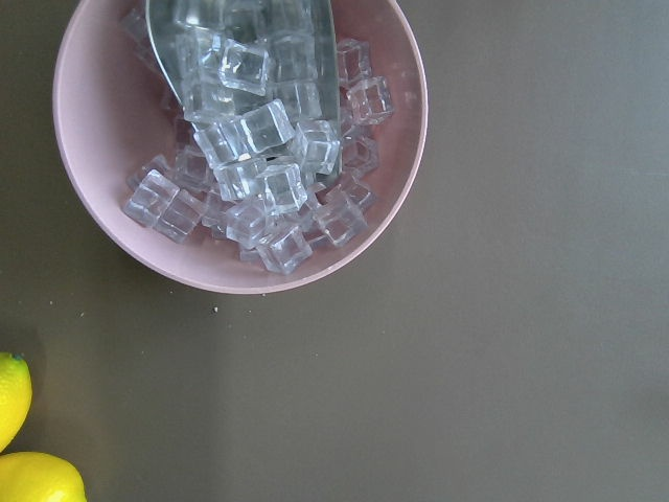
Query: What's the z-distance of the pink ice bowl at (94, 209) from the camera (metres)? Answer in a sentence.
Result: Measured from the camera, the pink ice bowl at (94, 209) is 0.262 m away.
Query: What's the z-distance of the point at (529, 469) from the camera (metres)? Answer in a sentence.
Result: Measured from the camera, the point at (529, 469) is 0.392 m away.
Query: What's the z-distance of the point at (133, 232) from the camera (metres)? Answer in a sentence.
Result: Measured from the camera, the point at (133, 232) is 0.277 m away.
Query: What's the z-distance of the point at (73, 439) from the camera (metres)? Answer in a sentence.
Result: Measured from the camera, the point at (73, 439) is 0.368 m away.
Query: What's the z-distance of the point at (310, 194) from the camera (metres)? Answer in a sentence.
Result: Measured from the camera, the point at (310, 194) is 0.284 m away.
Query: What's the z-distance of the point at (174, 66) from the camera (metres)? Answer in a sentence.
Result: Measured from the camera, the point at (174, 66) is 0.266 m away.
